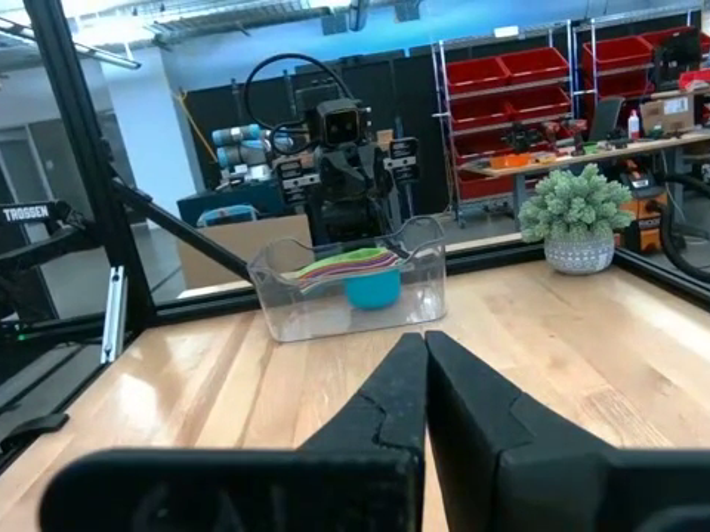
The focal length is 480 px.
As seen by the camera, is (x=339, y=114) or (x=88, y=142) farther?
(x=88, y=142)

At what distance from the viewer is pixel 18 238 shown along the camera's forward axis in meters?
0.78

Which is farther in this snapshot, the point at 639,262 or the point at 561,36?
the point at 561,36

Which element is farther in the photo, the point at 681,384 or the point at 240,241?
the point at 240,241

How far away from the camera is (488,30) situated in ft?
12.48

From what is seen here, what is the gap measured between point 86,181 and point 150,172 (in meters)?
4.24

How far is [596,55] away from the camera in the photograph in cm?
346.0

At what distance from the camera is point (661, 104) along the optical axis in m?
2.84

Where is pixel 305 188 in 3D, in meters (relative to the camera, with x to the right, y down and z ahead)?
(-0.060, -0.094, 0.591)

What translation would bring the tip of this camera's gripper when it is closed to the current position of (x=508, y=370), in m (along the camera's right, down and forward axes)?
(0.132, 0.081, 0.348)

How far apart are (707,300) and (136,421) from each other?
612 millimetres

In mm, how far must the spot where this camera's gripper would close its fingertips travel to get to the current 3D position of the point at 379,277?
455

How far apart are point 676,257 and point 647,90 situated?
63.28 inches

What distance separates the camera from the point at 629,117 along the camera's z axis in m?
3.22

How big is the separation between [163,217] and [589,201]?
1.935ft

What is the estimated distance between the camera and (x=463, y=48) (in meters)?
3.71

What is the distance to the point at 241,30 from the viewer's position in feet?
14.20

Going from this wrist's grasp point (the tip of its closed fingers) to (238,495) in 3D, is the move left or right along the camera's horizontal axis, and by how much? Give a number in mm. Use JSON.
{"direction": "left", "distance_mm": 24}

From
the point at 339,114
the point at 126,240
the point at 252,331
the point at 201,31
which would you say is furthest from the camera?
the point at 201,31

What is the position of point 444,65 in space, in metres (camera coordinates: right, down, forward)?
(0.670, -1.494, 3.577)

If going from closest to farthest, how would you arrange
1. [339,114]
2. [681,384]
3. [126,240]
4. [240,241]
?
[681,384]
[339,114]
[126,240]
[240,241]

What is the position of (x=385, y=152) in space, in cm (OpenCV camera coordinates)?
(3.9, -14.3, 61.2)

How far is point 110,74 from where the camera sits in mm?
4423

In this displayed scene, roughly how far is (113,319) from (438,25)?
153.69 inches

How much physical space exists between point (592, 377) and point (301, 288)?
12.68 inches

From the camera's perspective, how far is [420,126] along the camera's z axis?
151.26 inches

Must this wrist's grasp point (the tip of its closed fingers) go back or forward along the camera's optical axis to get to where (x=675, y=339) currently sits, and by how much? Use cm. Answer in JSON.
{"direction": "forward", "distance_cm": 34.4}
